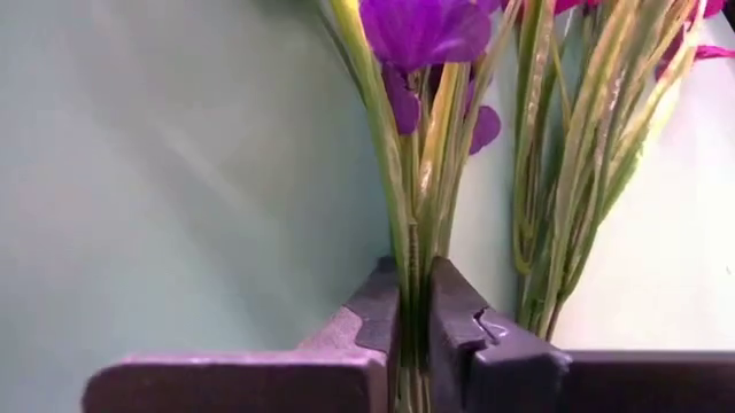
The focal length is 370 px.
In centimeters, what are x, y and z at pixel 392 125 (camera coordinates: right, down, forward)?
(0.6, -2.2, 9.9)

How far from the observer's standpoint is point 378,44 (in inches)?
3.80

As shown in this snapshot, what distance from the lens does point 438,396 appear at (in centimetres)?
7.4

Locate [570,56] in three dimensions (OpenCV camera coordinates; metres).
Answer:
(0.074, -0.057, 0.137)

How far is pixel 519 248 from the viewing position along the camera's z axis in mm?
127

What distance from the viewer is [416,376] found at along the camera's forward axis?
90 mm

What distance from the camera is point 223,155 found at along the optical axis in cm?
9.4

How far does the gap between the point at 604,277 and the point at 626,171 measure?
0.141ft

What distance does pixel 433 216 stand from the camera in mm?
102

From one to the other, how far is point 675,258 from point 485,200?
0.112 m

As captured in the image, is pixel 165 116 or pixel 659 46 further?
pixel 659 46

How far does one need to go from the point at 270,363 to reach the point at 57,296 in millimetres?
75

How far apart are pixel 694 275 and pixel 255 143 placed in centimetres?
20.2

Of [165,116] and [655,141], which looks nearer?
[165,116]

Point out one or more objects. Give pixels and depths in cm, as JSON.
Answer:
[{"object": "violet-purple flower", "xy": [424, 32], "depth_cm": 9.5}]

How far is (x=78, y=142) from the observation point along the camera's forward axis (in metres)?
0.082

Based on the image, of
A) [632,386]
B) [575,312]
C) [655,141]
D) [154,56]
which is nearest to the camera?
[632,386]

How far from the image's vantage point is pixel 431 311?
0.077 meters
